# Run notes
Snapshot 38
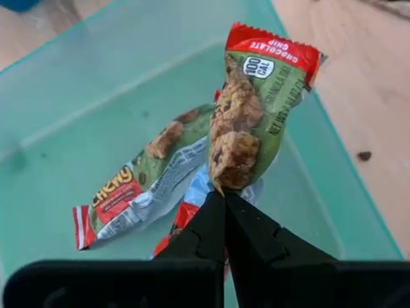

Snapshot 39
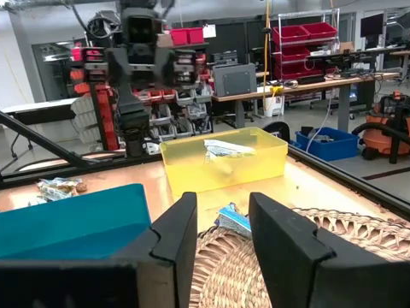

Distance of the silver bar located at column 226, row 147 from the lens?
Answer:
Approximately 0.615 m.
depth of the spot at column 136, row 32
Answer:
It's roughly 0.432 m from the lens.
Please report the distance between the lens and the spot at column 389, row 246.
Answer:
Roughly 0.338 m.
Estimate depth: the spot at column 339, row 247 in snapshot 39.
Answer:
0.065 m from the camera.
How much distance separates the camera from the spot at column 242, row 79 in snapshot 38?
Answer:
It's about 0.105 m away.
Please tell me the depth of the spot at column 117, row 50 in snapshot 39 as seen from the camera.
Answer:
It's about 0.411 m away.
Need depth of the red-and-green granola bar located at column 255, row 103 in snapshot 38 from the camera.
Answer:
Its depth is about 0.100 m.
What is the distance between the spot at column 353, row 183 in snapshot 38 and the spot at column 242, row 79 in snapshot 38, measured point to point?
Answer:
They're about 0.110 m apart.
